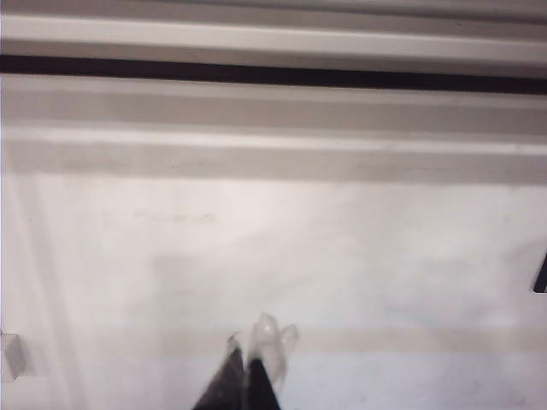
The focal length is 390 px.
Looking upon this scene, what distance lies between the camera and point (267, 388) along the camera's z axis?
0.268ft
